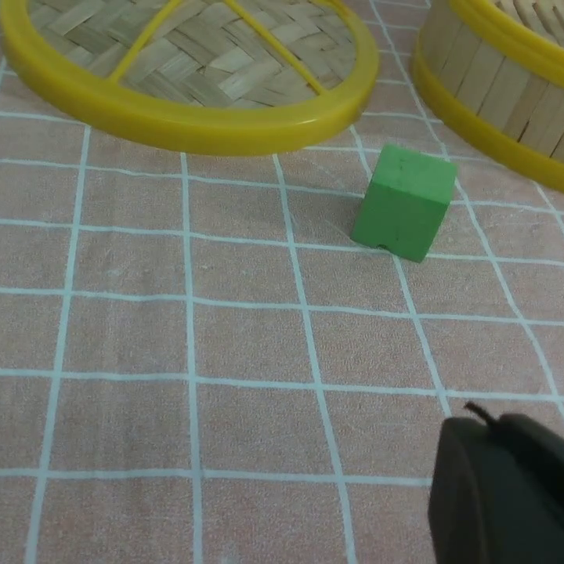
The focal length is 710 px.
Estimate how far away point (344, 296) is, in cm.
30.4
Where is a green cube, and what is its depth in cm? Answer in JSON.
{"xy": [404, 203], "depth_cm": 31.2}
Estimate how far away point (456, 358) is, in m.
0.290
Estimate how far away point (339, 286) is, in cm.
30.8
